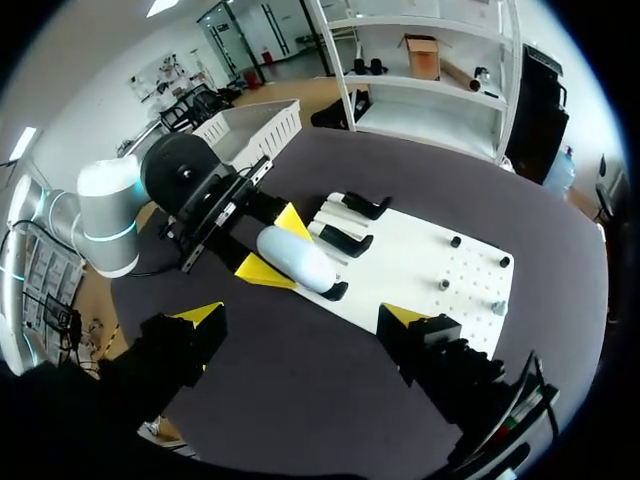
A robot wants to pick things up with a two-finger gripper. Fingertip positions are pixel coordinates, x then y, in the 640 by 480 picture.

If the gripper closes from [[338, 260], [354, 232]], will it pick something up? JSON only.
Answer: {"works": true}

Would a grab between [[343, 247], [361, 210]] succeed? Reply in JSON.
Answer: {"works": false, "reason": "finger_hits_object"}

